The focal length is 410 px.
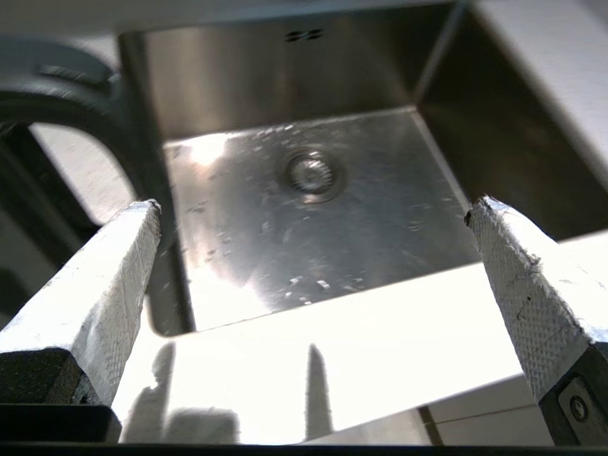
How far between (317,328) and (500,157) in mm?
422

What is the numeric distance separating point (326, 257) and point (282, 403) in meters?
0.325

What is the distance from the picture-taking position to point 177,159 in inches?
26.10

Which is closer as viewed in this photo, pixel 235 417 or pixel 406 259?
pixel 235 417

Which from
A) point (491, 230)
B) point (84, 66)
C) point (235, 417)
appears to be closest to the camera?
point (491, 230)

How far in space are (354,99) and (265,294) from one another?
0.374m

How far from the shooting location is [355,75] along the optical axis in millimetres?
671

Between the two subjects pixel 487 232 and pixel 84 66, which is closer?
pixel 487 232

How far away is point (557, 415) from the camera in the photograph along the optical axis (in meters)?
0.087

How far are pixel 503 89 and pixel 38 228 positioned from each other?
23.06 inches

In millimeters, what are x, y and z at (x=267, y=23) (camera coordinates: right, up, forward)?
(-49, 269, 539)

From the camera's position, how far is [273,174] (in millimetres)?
681

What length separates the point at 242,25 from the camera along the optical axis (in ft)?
1.734

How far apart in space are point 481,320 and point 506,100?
1.165 feet

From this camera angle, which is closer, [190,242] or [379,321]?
[379,321]

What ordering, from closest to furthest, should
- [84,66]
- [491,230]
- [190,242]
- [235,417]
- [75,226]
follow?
[491,230] → [84,66] → [75,226] → [235,417] → [190,242]

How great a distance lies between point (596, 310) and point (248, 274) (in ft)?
1.748

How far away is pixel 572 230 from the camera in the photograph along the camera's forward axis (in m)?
0.521

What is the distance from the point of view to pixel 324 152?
0.713 meters

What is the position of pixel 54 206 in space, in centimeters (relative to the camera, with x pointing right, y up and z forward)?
(-12.9, 1.1, 20.3)

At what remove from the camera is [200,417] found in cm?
30.2

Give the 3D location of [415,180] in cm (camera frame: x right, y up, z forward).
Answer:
(18.8, 8.0, 70.9)

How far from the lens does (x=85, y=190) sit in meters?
0.386
